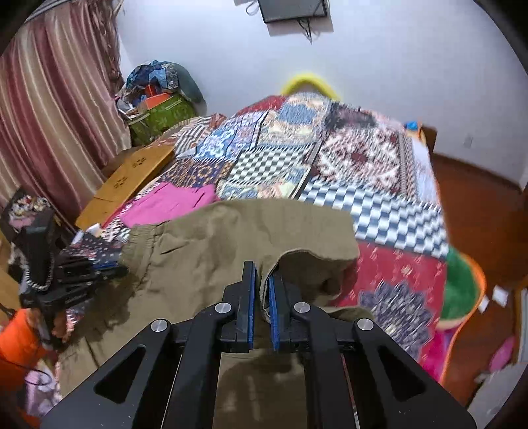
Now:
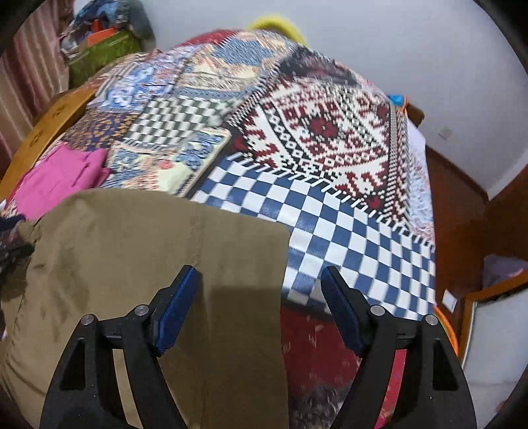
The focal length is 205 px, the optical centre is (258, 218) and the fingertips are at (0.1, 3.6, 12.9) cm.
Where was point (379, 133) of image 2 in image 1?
[392, 153]
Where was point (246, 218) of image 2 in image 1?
[327, 205]
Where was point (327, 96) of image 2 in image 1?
[358, 137]
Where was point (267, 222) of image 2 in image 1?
[338, 206]
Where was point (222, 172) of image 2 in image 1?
[310, 186]
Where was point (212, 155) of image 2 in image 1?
[303, 178]
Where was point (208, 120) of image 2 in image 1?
[288, 163]
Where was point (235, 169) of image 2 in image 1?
[316, 184]
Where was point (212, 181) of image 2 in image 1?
[306, 191]
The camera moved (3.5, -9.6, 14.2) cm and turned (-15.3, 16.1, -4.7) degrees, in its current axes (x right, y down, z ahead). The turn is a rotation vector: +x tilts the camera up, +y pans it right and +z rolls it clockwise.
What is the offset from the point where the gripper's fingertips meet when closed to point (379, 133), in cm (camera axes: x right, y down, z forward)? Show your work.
In image 1: (392, 153)
Lens distortion: too large to triangulate
Estimated depth ≈ 21.3 cm
Right of the camera ≈ 15.7 cm
Down from the camera ≈ -11.0 cm
Offset = (right, down, depth) − fingertips = (15.7, -11.0, 21.3) − (0.1, 3.6, 12.9) = (15.6, -14.6, 8.4) cm
Between the fingers? no
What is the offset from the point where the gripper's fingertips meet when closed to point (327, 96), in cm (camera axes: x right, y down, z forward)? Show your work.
In image 1: (358, 137)
Lens distortion: too large to triangulate
Estimated depth ≈ 22.8 cm
Right of the camera ≈ 9.4 cm
Down from the camera ≈ -16.5 cm
Offset = (right, down, depth) − fingertips = (9.4, -16.5, 22.8) − (0.1, 3.6, 12.9) = (9.3, -20.1, 9.9) cm
Between the fingers? no
